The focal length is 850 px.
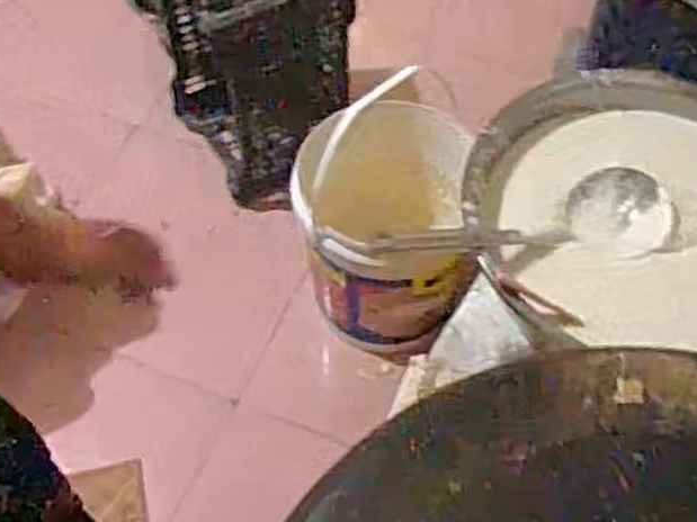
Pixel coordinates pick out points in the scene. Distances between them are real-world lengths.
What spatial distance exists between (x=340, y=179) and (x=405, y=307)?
241 millimetres

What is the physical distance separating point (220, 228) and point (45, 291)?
14.35 inches

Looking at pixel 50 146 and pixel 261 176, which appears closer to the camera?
pixel 261 176

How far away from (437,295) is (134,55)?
3.140 ft

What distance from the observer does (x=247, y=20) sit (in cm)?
172.4

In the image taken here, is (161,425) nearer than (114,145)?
Yes

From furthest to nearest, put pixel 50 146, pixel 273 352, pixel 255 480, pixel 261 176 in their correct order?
1. pixel 50 146
2. pixel 261 176
3. pixel 273 352
4. pixel 255 480

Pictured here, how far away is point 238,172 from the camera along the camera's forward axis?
1.788 metres

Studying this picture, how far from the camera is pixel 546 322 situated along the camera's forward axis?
32.00 inches

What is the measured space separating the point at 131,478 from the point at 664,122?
99.5cm

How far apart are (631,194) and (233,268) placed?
943mm

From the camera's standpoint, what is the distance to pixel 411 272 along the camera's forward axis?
52.34 inches

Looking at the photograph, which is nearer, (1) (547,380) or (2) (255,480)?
(1) (547,380)

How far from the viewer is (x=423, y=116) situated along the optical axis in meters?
1.382

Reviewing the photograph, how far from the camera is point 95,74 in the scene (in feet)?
6.368

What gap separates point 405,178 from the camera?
142.2 cm

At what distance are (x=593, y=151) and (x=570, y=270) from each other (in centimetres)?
14.9

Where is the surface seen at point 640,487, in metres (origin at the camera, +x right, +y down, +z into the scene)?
(0.181, 0.141, 0.519)

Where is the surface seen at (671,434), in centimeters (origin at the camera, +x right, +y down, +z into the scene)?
(20.6, 11.1, 53.4)

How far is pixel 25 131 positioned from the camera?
194.3 cm

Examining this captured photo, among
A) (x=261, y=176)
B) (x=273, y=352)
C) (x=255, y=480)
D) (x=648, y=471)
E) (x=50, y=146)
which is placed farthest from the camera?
(x=50, y=146)

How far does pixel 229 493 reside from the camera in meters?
1.373

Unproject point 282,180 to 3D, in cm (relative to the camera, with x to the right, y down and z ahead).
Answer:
(-13.5, -16.4, 173.0)
